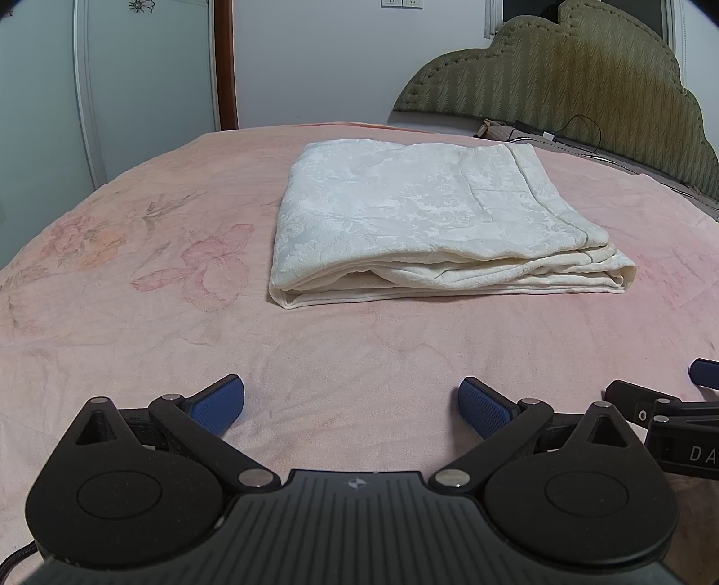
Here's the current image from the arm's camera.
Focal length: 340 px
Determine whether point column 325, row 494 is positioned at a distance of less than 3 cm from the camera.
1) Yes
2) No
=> 2
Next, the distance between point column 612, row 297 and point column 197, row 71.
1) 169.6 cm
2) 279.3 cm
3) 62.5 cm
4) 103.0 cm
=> 1
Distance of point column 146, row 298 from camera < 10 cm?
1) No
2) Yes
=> 1
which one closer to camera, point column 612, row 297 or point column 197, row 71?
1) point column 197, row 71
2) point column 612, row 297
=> 2
